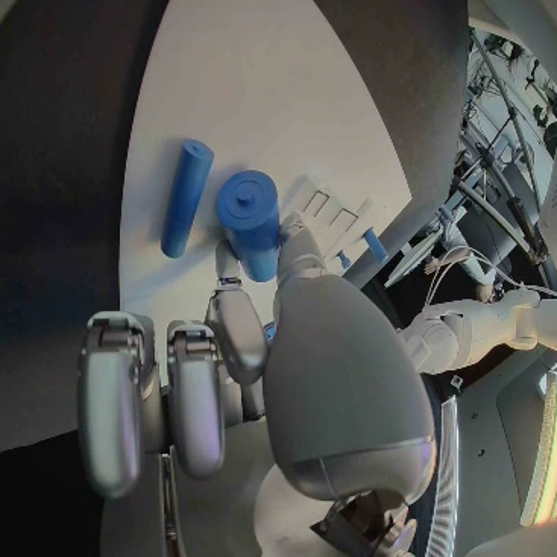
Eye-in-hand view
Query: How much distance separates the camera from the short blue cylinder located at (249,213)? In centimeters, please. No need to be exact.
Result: 10 centimeters.
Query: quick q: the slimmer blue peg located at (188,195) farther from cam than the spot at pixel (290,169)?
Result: Nope.
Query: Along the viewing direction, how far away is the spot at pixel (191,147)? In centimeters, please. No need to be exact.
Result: 8 centimeters.
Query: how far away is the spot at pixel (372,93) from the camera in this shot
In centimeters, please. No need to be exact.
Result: 11 centimeters.
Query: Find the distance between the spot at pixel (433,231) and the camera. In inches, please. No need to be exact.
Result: 53 inches.
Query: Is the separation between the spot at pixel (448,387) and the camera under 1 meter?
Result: Nope.
